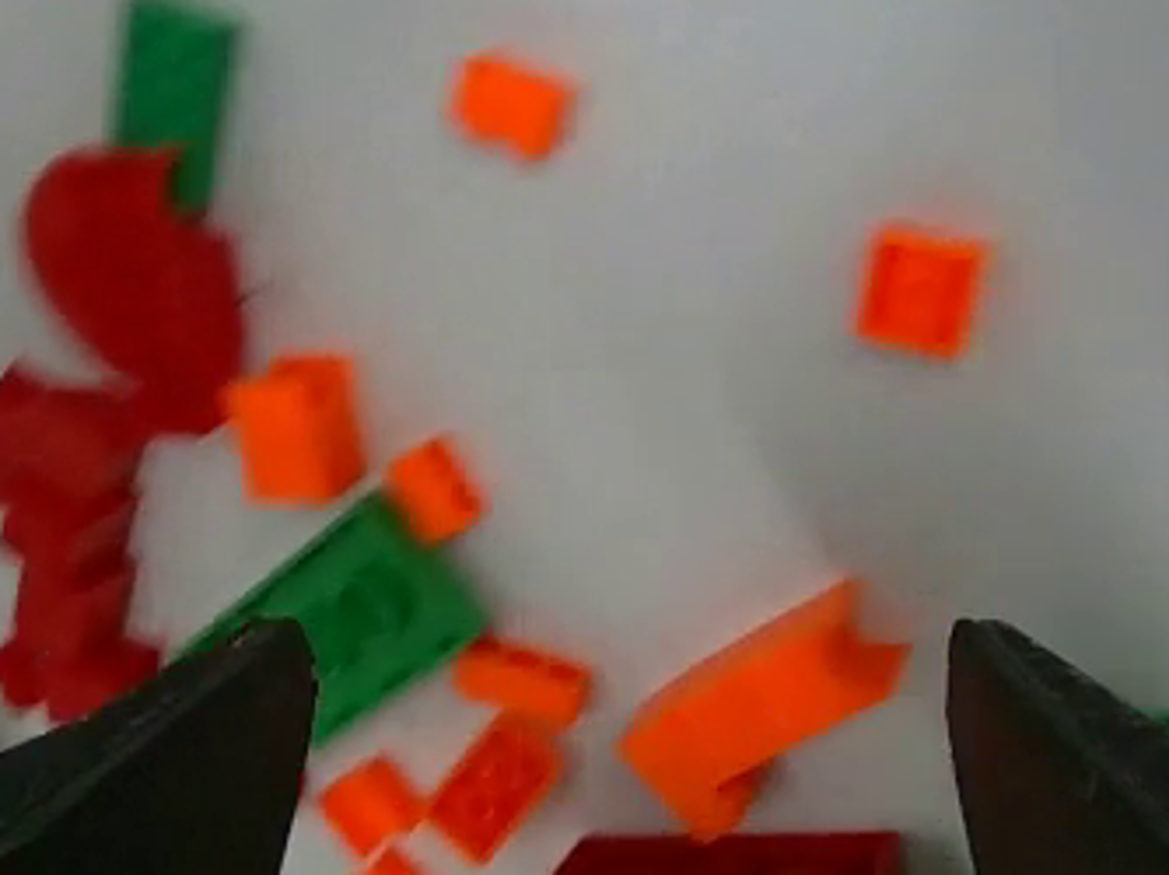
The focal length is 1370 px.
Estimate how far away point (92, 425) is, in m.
0.247
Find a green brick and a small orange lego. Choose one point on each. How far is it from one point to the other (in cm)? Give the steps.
Green brick: at (386, 614), depth ≈ 24.5 cm
Small orange lego: at (516, 106), depth ≈ 20.5 cm
Gap across the image ≈ 8.4 cm
Depth gap = 24.5 - 20.5 = 4.0 cm
Distance = sqrt(gap across the image^2 + depth gap^2) = sqrt(8.4^2 + 4.0^2) = 9.3 cm
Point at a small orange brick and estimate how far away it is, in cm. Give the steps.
Pixel: (922, 274)
Edges: (908, 347), (933, 231)
Size in pixels = sqrt((933 - 908)^2 + (347 - 231)^2) = 119 px
Actual size ≈ 1.7 cm
Depth = focal length * actual size / size in pixels = 1370 * 1.7 / 119 = 19.6 cm
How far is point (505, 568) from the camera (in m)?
0.247
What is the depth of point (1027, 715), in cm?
11.6
